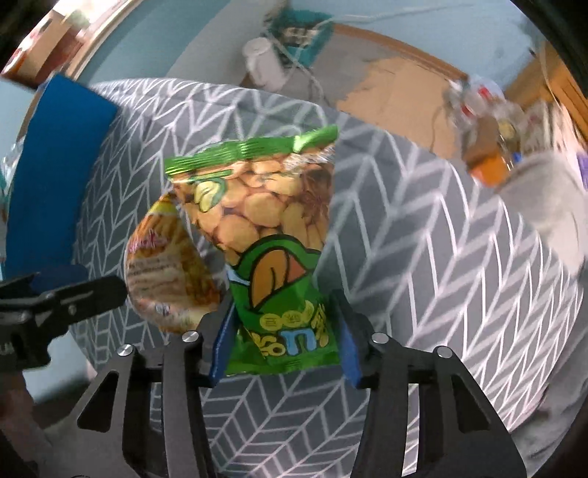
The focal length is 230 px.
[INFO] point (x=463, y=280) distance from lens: 4.6in
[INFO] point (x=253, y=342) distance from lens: 4.1in
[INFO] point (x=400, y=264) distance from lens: 5.0in
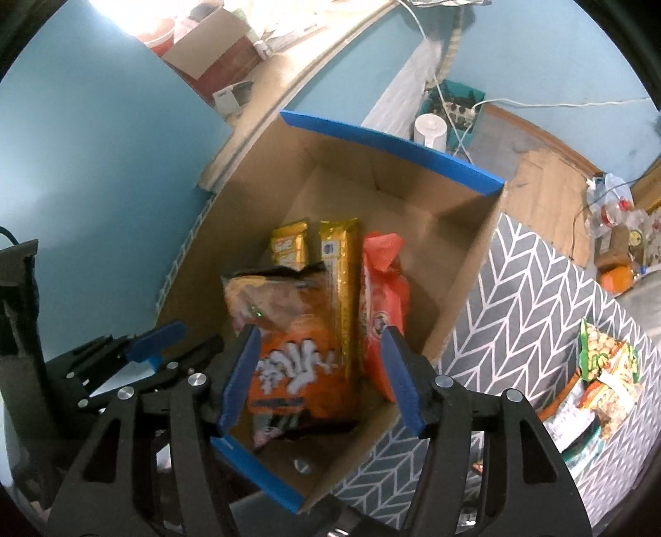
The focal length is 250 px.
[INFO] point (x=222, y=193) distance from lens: 9.0in
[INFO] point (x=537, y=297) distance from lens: 7.8in
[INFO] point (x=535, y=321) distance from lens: 7.7in
